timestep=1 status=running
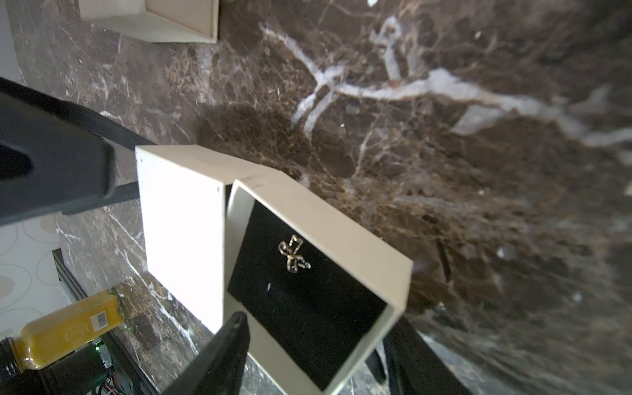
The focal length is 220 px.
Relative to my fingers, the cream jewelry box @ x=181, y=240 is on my left.
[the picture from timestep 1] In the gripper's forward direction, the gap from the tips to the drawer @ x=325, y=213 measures 24 millimeters.
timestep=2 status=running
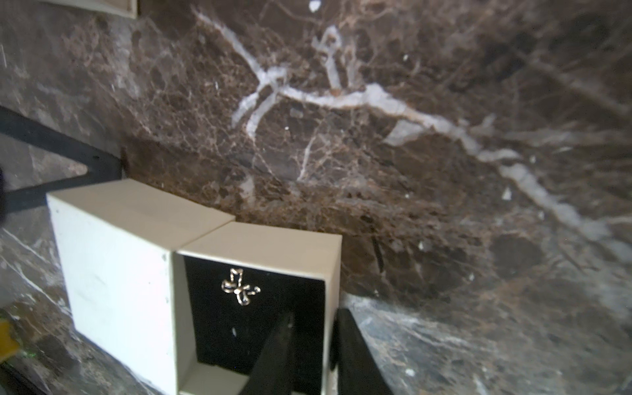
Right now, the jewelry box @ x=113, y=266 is 93 millimeters from the gripper tips.
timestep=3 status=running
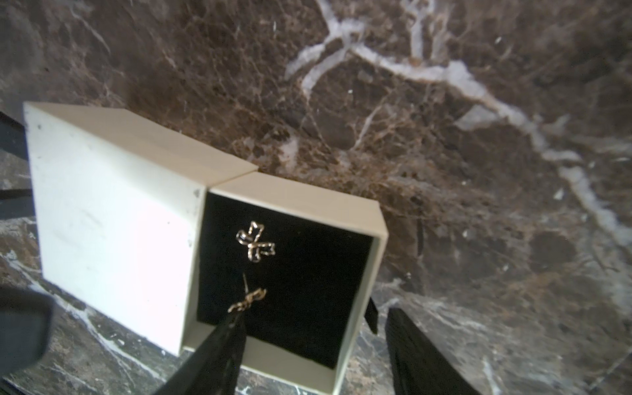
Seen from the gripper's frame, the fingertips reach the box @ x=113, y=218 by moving 78 millimeters to the left, 43 millimeters up and 9 millimeters forward.
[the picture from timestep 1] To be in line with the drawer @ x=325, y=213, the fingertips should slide 4 millimeters to the right.
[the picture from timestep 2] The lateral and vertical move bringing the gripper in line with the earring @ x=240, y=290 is 34 millimeters to the left and 8 millimeters up.
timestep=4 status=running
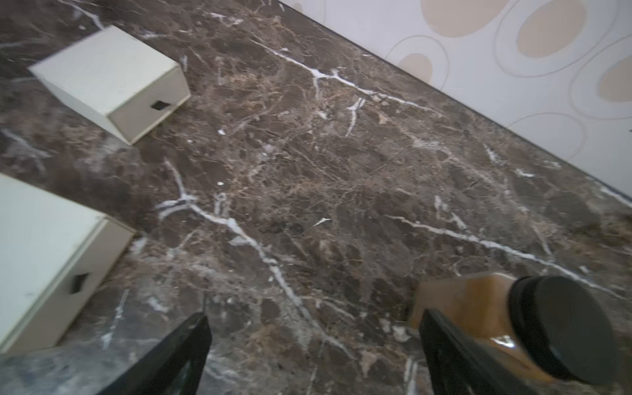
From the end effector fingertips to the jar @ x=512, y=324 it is 101 millimeters.
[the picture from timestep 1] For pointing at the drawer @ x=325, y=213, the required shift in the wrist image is up.
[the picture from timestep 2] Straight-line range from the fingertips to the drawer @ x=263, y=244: 39 millimeters.
